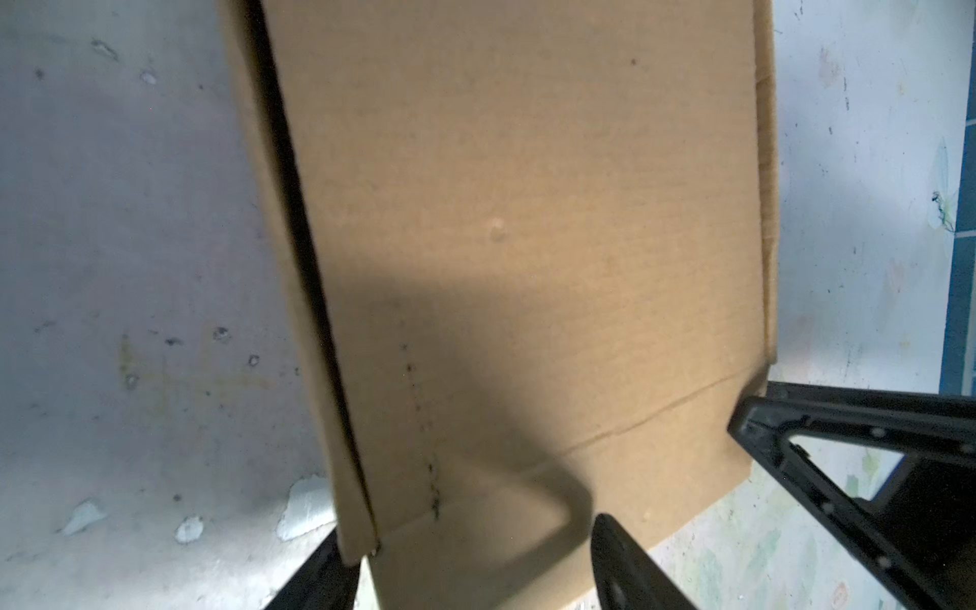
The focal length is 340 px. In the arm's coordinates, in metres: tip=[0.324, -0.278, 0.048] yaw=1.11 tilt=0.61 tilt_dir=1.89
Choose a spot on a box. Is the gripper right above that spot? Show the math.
Box: at (516, 163)
Where the gripper would land: (471, 532)
Gap right in the picture ≈ 0.006 m
Gap up in the picture ≈ 0.089 m
Picture right, in the arm's axes = (cos(yaw), sin(yaw)) = (cos(1.11), sin(1.11)) = (0.445, 0.896)
Picture up, in the arm's axes = (-sin(yaw), cos(yaw)) = (-0.896, 0.445)
Move = gap right × picture right + gap up × picture up = 0.006 × (0.445, 0.896) + 0.089 × (-0.896, 0.445) = (-0.077, 0.045) m
Goal = tip + move = (0.324, -0.278) + (-0.077, 0.045) = (0.247, -0.233) m
Distance to move = √((-0.077)² + 0.045²) = 0.089 m
Lined up (within 0.02 m)? 0.089 ≥ 0.02, so no
